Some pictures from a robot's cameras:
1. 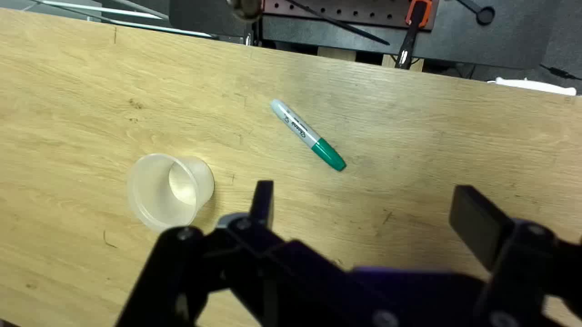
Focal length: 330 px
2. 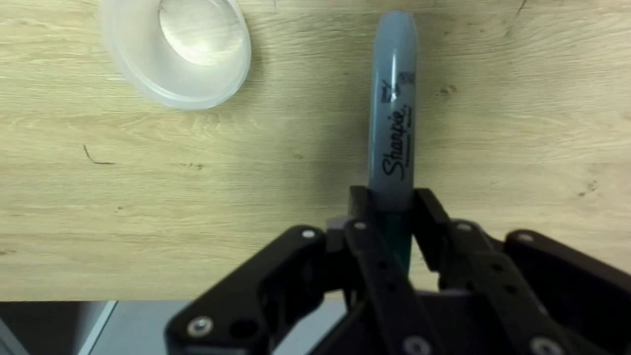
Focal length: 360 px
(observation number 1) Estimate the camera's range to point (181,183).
~54.3 centimeters

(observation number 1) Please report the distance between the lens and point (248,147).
~50.7 centimeters

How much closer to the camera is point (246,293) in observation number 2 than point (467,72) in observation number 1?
41.4 centimeters

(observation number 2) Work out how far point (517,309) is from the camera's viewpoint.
~8.0 centimeters

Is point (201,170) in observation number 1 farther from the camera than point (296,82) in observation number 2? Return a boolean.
true

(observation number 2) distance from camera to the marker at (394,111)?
~15.6 centimeters

